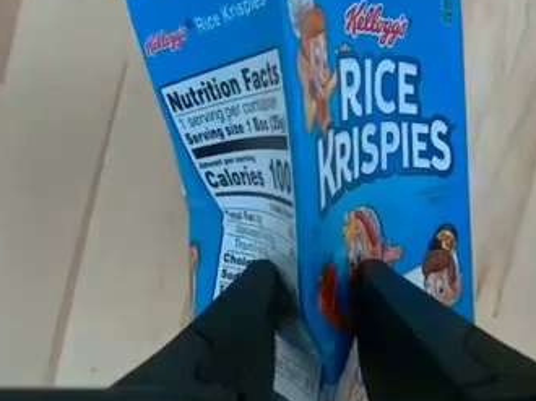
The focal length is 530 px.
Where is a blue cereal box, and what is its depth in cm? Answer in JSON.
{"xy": [298, 26], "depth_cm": 9.2}
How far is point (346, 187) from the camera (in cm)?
10.5
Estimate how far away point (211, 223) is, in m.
0.116
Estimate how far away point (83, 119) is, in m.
0.207
